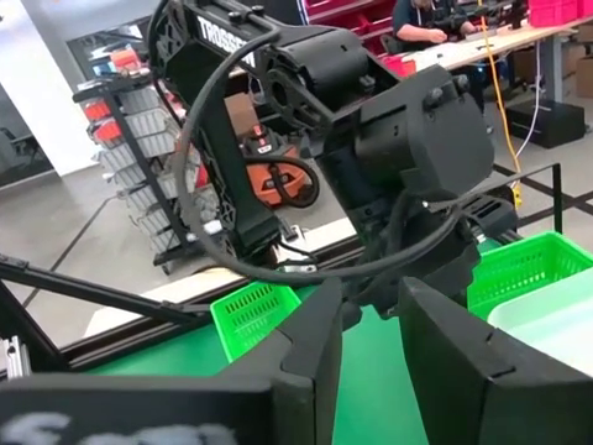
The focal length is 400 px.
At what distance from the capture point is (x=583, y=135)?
8.424 ft

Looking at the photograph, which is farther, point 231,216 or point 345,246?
point 345,246

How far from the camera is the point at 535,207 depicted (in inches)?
78.18

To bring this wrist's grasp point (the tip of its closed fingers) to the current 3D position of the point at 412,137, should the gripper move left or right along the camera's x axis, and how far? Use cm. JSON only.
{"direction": "right", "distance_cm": 4.7}

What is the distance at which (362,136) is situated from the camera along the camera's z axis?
267 millimetres

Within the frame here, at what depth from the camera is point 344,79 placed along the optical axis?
28.2 centimetres

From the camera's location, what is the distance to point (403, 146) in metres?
0.232

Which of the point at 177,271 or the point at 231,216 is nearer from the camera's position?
the point at 231,216

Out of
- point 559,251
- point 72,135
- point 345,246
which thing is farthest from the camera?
point 72,135

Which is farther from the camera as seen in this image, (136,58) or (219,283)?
(136,58)

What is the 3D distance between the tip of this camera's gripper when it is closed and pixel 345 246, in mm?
604

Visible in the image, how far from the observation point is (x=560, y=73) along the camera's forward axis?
2.710 m

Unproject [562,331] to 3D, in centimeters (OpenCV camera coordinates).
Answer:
(18.5, 7.6, 26.1)

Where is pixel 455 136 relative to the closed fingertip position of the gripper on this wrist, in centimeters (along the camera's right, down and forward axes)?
(7.4, -7.0, 12.2)

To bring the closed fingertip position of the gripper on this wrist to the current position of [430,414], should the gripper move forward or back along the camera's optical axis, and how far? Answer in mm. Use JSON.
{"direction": "back", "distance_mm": 28}

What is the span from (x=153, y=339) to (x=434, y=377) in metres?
0.651

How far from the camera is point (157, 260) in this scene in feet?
8.993

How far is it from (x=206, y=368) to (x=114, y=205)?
167.10 inches

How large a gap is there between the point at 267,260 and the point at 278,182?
225.7 cm

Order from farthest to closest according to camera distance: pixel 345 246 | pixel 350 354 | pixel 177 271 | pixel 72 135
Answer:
pixel 72 135
pixel 177 271
pixel 345 246
pixel 350 354

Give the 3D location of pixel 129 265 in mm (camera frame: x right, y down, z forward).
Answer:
(-1168, 300, 2914)

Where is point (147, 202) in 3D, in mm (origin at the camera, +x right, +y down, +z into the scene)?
(-963, -133, 2701)

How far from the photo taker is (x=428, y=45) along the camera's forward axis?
2.824m

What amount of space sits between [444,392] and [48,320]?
9.672 feet

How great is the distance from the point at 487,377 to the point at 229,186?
52.7 centimetres

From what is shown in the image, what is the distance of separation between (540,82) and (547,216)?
1489mm

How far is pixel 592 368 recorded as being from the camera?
0.864 ft
